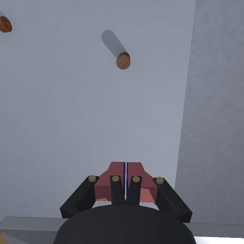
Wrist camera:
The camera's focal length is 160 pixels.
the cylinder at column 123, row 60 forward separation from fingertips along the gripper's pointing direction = 26 centimetres
